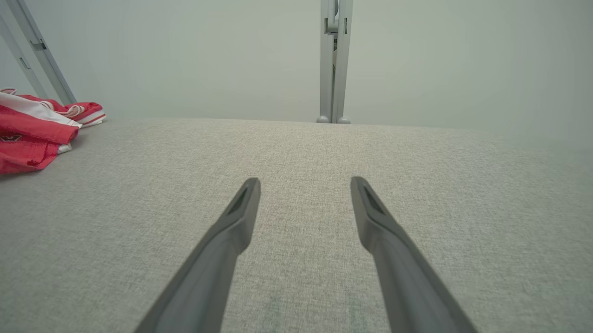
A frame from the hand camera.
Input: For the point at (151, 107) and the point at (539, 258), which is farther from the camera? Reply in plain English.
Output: Depth comparison of the point at (151, 107) and the point at (539, 258): the farther is the point at (151, 107).
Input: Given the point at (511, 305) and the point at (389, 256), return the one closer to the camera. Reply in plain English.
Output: Of the point at (511, 305) and the point at (389, 256), nearest the camera position is the point at (389, 256).
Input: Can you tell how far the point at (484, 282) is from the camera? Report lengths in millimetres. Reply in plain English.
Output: The distance from the camera to the point at (484, 282) is 146 mm.
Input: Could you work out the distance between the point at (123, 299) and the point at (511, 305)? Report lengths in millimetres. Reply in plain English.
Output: The vector from the point at (123, 299) to the point at (511, 305) has a length of 246 mm.
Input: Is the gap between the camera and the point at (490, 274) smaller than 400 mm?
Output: Yes
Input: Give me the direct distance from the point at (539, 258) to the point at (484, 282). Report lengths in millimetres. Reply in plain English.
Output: Between the point at (539, 258) and the point at (484, 282), the distance is 54 mm.
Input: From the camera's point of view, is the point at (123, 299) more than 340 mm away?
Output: No
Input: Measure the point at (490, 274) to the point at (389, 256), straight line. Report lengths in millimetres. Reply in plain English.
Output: In the real scene, the point at (490, 274) and the point at (389, 256) are separated by 138 mm, point to point.
